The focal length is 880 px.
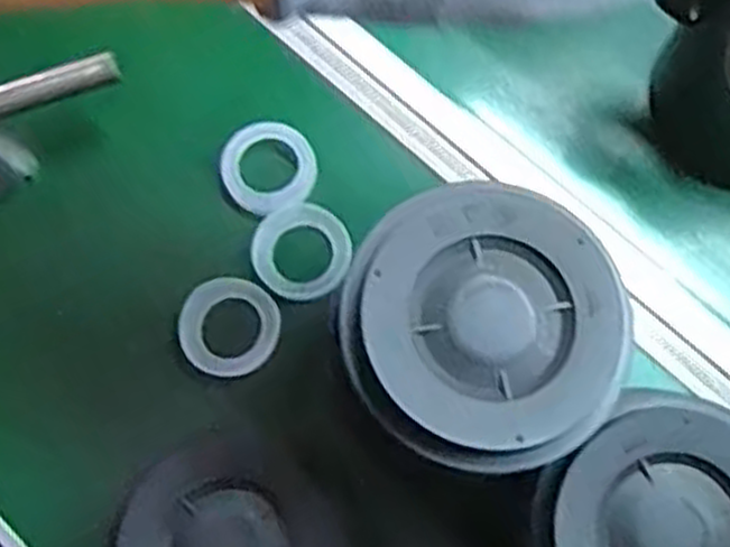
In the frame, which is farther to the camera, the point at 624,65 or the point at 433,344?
the point at 624,65

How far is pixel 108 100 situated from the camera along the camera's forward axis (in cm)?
57.7

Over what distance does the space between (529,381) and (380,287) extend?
0.238 ft

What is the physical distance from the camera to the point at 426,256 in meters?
0.371

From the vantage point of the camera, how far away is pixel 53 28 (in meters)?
0.611

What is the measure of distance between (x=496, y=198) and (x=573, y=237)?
0.121 ft

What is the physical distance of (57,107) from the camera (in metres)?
0.569

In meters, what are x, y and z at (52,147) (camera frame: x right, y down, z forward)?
(-0.201, -0.081, 0.568)

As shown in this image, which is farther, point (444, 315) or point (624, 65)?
point (624, 65)

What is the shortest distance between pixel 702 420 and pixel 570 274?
101 millimetres

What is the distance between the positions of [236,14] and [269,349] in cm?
23.5

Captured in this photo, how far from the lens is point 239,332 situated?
525 mm

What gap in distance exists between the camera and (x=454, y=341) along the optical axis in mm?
366

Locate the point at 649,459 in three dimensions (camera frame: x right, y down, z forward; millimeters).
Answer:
(132, 86, 406)

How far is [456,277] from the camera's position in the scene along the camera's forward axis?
372 mm

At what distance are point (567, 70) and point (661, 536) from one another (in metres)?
0.306

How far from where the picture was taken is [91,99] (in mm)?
575

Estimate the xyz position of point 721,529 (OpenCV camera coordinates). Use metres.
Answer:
(0.163, 0.117, 0.400)

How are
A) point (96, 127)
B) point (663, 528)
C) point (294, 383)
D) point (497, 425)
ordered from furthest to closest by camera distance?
1. point (96, 127)
2. point (294, 383)
3. point (663, 528)
4. point (497, 425)

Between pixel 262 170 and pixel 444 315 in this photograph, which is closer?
pixel 444 315

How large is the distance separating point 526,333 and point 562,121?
0.846ft

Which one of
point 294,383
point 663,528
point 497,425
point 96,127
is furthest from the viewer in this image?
point 96,127

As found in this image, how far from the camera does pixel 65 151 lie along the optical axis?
567mm
